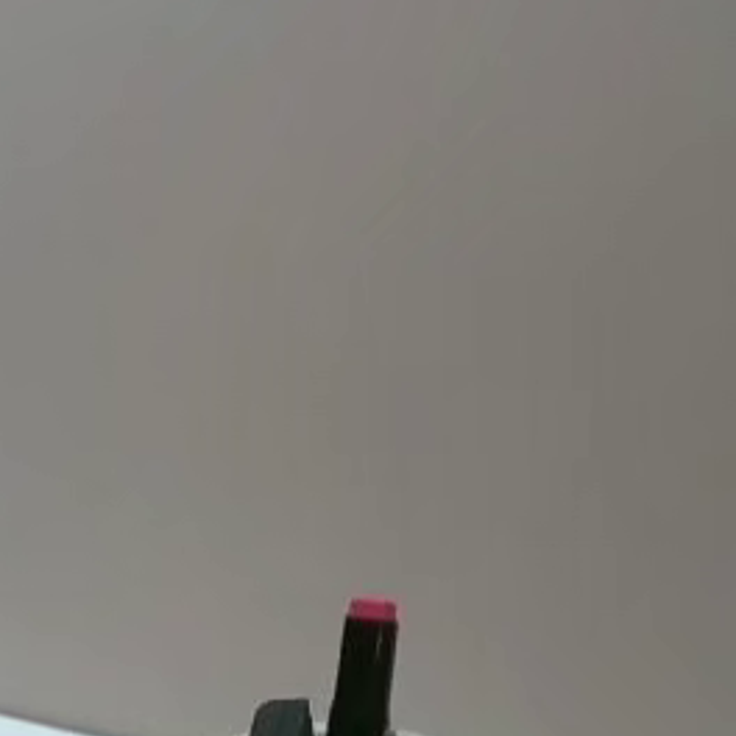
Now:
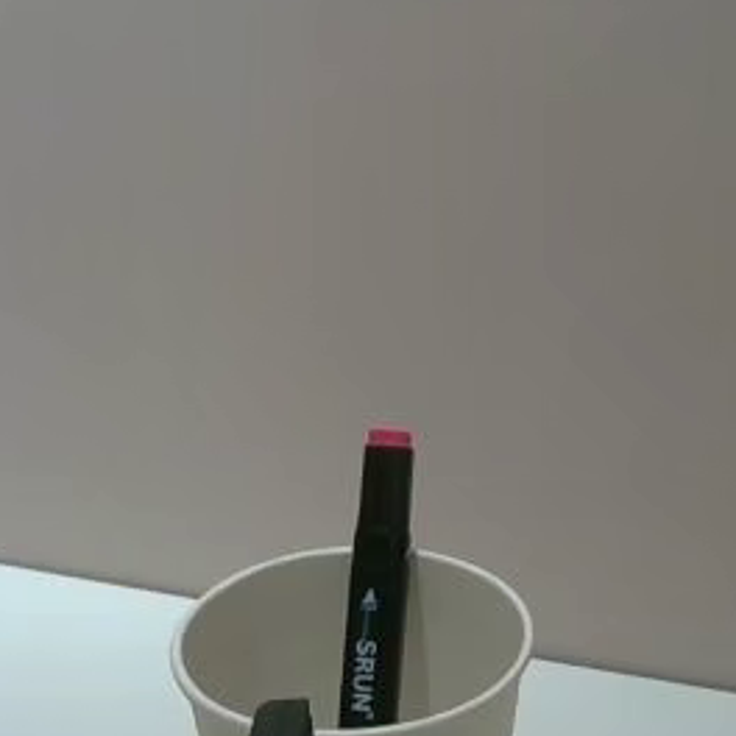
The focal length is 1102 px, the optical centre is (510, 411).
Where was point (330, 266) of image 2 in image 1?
[326, 415]
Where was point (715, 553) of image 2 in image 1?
[719, 731]
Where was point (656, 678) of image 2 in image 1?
out of view
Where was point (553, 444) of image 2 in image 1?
[551, 609]
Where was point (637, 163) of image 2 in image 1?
[643, 323]
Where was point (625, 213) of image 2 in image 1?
[631, 373]
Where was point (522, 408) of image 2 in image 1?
[520, 569]
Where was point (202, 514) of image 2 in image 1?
[182, 666]
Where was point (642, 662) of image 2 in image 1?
out of view
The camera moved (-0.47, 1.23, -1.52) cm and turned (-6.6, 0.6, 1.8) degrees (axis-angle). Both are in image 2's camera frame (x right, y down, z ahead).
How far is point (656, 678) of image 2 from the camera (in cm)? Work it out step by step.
In image 1: out of view, so can't triangulate
Depth ≈ 45.0 cm
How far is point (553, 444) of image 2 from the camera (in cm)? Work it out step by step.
In image 1: (551, 609)
Lens distortion: small
With the camera's turn undone = (551, 609) rotated by (6.6, -0.6, -1.8) degrees = (543, 479)
Shift in y = 479 - 444 = 35 px
Pixels from centre = 479 - 411 = 68 px
Depth = (focal length × move down - pixels from centre × move ahead) / shift = (1102 × 1.23 - 68 × (-1.52)) / 35 = (1355.46 - (-103.36)) / 35 = 1458.82 / 35 = 41.7 cm
